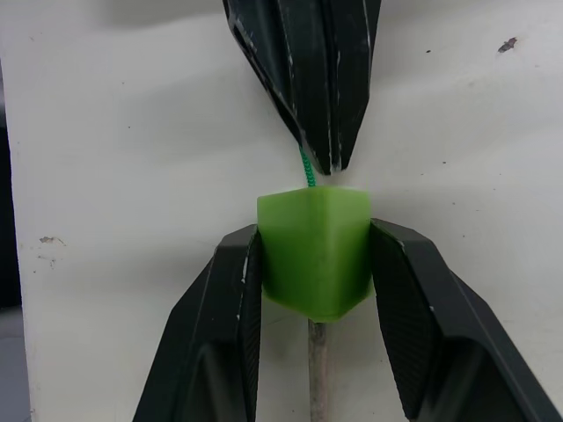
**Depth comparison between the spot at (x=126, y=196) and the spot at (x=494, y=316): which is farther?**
It's the spot at (x=126, y=196).

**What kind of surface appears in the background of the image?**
The background is a flat, whitish surface marked with small dark specks and bits of debris.

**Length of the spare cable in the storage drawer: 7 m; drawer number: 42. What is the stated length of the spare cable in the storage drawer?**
The stated length of the spare cable is 7 m.

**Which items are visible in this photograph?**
A green block, black gripper fingers, a green cord and a thin greyish-brown strip are visible.

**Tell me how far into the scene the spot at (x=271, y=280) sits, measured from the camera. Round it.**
9 cm from the camera.

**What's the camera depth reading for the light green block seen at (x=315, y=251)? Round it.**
It's about 8 cm away.

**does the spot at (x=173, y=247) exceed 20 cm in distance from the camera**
No

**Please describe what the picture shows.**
The picture shows a close view of black gripper fingers on either side of a bright green block, above a pale, speckled surface.

